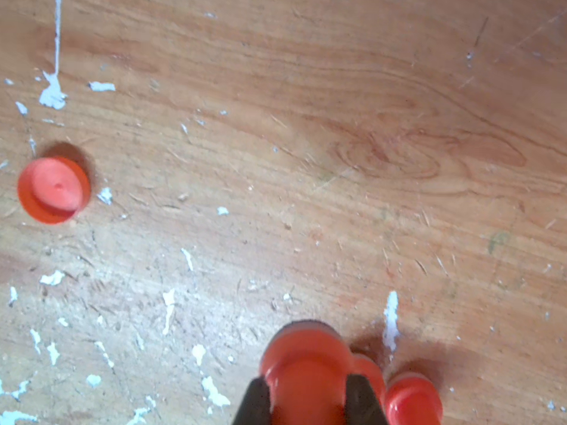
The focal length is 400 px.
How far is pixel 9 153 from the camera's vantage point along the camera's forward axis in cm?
17.6

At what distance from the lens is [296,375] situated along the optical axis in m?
0.095

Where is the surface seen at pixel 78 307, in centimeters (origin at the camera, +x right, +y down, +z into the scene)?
(-9.2, 3.9, 19.4)

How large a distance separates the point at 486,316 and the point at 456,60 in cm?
11.1

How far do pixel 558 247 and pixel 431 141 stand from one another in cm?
7.6

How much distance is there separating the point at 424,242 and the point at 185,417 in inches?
5.47

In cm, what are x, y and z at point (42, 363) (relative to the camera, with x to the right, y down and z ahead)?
(-11.1, 6.4, 20.3)

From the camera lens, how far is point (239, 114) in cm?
16.7

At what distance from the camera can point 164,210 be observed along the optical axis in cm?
18.0

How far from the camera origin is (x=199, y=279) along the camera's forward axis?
188mm

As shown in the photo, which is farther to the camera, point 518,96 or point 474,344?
point 474,344

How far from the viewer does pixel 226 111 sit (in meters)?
0.167

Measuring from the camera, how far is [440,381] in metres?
0.197

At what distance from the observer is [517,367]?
194 mm

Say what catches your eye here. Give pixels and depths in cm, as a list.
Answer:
- red stamp [307, 416]: 8.6 cm
- lone red cap [53, 189]: 17.5 cm

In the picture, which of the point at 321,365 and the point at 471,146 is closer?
the point at 321,365

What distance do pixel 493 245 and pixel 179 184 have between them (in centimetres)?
14.2

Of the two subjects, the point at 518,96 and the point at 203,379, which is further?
the point at 203,379
